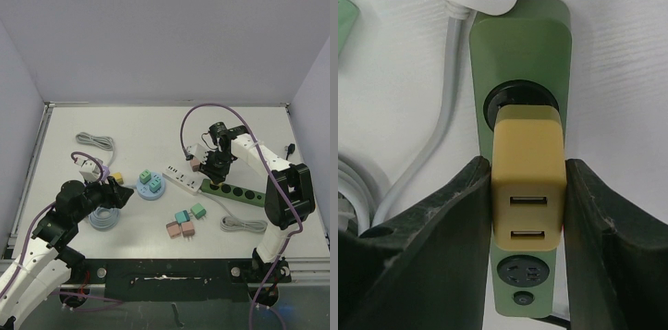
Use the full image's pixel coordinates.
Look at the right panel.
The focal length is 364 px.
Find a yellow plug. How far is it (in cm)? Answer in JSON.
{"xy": [528, 165], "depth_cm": 12.3}
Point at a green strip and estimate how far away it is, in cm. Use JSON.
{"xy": [517, 35], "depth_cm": 15.4}
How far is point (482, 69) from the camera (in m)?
0.16
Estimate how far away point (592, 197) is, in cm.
9.5
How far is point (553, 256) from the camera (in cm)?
24.4
